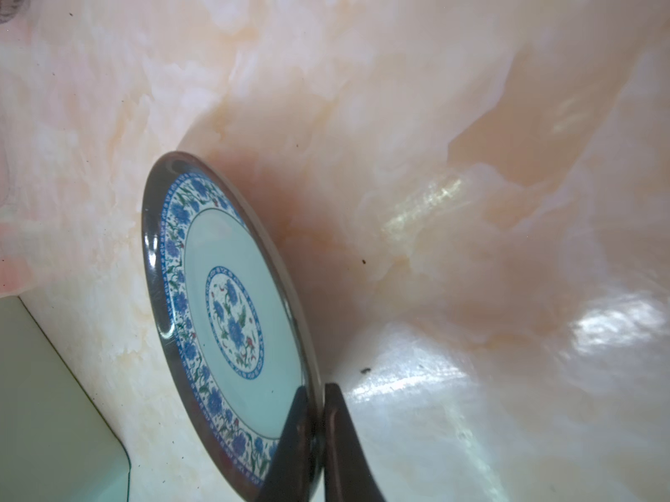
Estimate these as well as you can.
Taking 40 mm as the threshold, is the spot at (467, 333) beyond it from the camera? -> yes
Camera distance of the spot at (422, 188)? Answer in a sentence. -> Looking through the camera, the spot at (422, 188) is about 95 mm away.
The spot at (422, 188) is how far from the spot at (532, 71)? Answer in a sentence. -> In the real scene, the spot at (532, 71) and the spot at (422, 188) are separated by 39 mm, point to point.
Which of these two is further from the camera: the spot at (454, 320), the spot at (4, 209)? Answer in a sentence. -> Of the spot at (454, 320) and the spot at (4, 209), the one with the larger depth is the spot at (4, 209).
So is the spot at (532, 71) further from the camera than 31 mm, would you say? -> yes
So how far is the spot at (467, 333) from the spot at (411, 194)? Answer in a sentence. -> Measured in 3D, the distance from the spot at (467, 333) to the spot at (411, 194) is 49 mm.
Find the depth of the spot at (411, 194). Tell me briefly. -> The depth of the spot at (411, 194) is 97 mm.
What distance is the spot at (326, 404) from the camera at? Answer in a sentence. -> By my estimate, the spot at (326, 404) is 81 mm from the camera.
